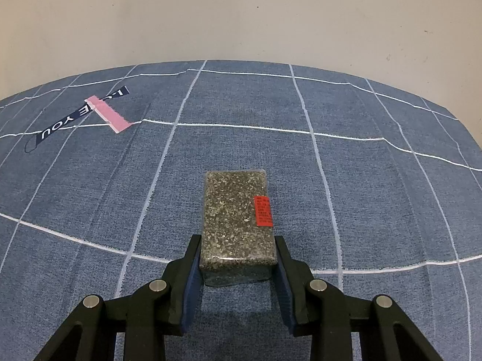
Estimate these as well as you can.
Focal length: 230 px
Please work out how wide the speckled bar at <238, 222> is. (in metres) 0.034 m
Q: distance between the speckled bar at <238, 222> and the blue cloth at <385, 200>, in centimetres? 12.2 cm
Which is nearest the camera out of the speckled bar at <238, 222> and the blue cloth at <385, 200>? The speckled bar
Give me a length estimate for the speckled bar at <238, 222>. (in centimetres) 6.3 cm
